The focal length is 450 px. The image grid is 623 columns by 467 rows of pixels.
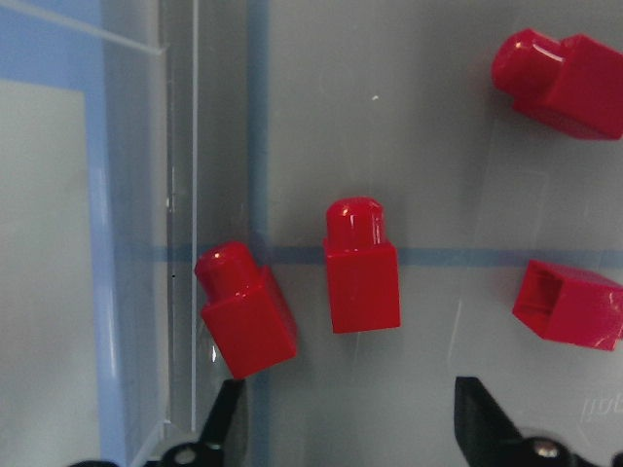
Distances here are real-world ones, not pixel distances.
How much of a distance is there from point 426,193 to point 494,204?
0.035m

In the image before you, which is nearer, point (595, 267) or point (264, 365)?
point (264, 365)

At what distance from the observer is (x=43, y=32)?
20.1 centimetres

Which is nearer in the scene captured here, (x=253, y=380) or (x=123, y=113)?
(x=123, y=113)

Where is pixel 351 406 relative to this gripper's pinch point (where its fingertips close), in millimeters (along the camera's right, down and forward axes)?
(9, 38, 91)

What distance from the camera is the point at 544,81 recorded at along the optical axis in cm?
18.6

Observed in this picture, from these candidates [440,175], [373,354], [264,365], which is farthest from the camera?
[373,354]

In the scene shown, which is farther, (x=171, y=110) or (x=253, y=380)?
(x=253, y=380)

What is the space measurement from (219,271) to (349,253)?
0.058 m

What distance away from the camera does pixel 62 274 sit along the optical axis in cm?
22.7

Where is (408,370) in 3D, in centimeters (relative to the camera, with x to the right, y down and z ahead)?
(5.2, 7.4, 24.8)

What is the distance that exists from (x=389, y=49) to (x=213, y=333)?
0.501 feet

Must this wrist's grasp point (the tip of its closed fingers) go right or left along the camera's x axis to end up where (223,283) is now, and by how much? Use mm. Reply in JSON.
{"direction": "left", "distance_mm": 52}

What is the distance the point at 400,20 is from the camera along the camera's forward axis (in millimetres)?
207

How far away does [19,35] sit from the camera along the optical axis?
0.661 ft

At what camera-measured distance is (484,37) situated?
0.691ft

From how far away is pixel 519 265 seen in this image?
0.780ft

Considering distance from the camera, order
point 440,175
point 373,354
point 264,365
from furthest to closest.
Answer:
point 373,354 → point 440,175 → point 264,365

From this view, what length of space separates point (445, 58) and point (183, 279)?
16.7 cm

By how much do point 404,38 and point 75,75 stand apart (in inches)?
5.99

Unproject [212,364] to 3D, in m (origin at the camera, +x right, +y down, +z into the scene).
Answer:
(-0.054, 0.069, 0.241)

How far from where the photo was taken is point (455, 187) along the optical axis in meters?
0.227

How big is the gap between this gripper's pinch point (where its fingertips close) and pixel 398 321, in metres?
0.051

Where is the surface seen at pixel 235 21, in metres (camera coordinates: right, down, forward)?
(-0.036, -0.097, 0.204)

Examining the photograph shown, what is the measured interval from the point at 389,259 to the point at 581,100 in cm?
10.2

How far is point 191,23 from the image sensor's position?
0.204 meters

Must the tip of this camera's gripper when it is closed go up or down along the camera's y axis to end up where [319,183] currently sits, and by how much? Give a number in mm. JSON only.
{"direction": "up", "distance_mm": 83}
